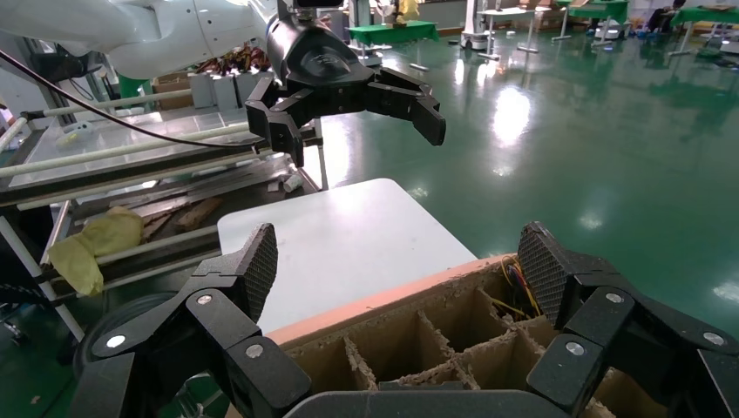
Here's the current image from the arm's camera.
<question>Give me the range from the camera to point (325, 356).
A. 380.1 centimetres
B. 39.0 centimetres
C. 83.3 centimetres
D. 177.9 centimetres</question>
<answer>B</answer>
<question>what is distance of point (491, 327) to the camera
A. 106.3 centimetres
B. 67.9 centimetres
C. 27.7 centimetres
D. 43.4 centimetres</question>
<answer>D</answer>
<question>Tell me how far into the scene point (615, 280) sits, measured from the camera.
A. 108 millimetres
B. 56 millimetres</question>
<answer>A</answer>
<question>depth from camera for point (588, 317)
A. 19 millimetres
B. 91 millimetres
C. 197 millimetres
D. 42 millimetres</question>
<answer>B</answer>
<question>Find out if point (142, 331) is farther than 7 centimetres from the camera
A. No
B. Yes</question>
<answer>B</answer>
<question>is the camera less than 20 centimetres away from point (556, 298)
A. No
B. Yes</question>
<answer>B</answer>
